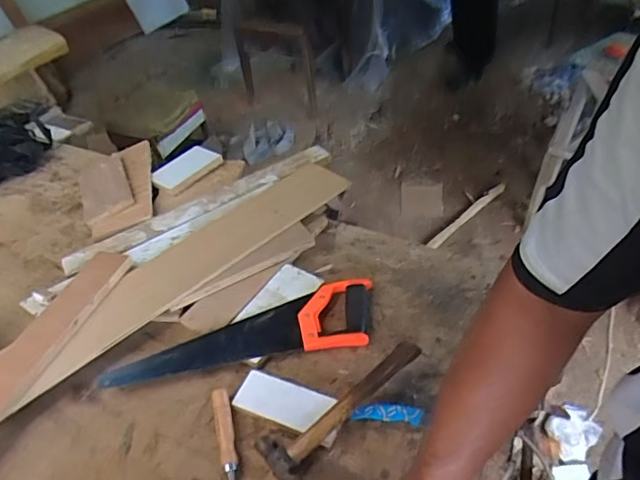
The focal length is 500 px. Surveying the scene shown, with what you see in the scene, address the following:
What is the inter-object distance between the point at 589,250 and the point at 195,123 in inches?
82.34

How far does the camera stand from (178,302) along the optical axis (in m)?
0.839

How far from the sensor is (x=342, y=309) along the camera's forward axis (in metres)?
0.833

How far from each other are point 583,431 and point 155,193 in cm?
132.4

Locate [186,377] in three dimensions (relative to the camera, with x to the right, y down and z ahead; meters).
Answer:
(-0.201, 0.207, 0.754)

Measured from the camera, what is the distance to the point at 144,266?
89.6 cm

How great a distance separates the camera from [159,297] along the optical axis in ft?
2.869

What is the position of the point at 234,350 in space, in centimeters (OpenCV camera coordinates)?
(-13.2, 17.1, 77.1)

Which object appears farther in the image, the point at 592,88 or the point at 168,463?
the point at 592,88

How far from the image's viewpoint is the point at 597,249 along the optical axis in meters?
0.365

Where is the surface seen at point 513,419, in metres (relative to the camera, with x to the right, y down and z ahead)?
(0.180, 0.167, 0.465)

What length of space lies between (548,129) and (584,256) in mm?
2341

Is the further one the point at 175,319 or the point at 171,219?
the point at 171,219

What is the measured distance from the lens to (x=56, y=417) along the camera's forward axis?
0.736m

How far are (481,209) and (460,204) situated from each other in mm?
91

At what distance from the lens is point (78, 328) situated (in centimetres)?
80.9

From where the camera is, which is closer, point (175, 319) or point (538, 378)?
point (538, 378)

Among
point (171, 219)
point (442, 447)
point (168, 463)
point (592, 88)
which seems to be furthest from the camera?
point (592, 88)

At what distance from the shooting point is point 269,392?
72.2 centimetres

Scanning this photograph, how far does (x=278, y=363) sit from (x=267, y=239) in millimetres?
243

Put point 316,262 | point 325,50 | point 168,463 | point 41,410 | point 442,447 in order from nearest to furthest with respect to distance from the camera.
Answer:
point 442,447, point 168,463, point 41,410, point 316,262, point 325,50

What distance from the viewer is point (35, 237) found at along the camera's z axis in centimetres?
106.0

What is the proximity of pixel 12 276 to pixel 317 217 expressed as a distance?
23.67 inches
